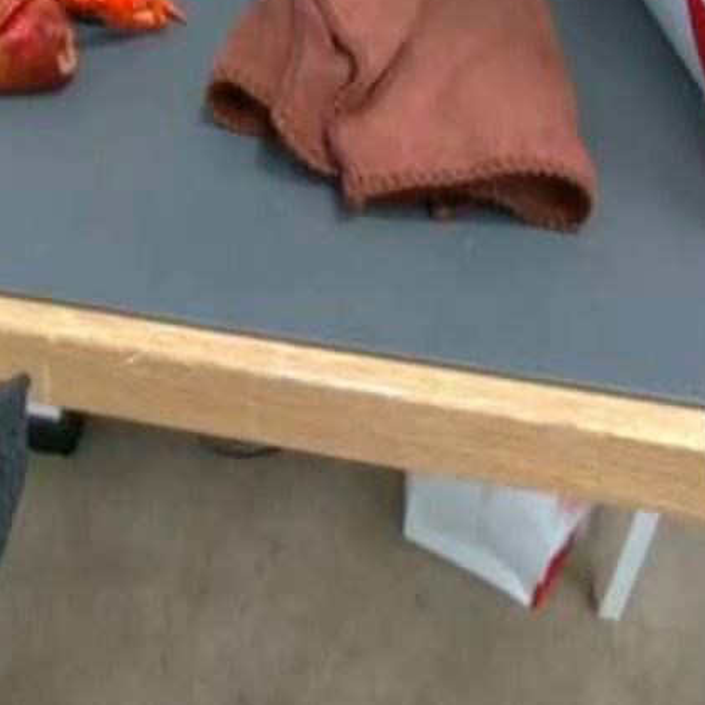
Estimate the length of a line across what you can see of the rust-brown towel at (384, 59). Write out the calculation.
True size ≈ 13.2 cm
Edge pixels: (232, 35), (572, 90)
Size in the image = √((572 − 232)² + (90 − 35)²) = 344 px
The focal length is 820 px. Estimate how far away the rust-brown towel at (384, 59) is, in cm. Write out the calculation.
Depth = focal length × true size / size in the image = 820 × 13.2 / 344 = 31.5 cm
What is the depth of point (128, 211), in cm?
27.3
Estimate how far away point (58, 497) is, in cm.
115.1
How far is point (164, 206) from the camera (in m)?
0.277
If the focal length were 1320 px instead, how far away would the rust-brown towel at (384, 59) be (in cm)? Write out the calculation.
Depth = focal length × true size / size in the image = 1320 × 13.2 / 344 = 50.7 cm
